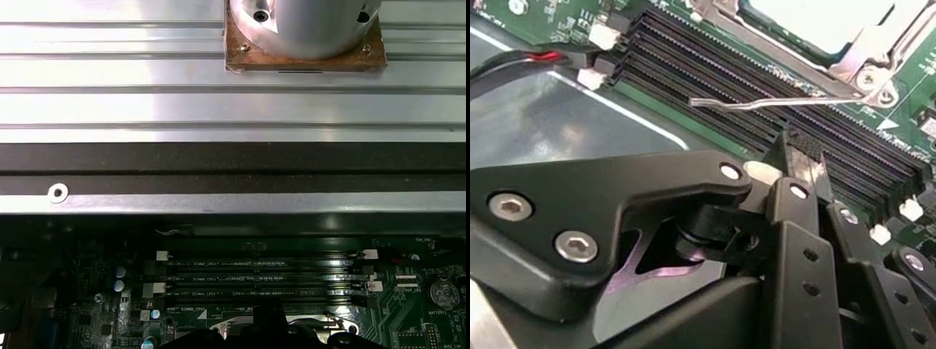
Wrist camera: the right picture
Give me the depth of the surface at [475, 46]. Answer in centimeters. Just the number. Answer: 20.1
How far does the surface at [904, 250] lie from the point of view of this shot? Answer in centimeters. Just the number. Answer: 12.0
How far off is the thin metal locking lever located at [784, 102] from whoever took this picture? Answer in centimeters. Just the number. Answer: 18.9
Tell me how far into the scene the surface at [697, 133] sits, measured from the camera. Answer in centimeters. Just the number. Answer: 21.6
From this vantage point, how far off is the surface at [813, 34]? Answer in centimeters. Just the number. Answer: 16.3
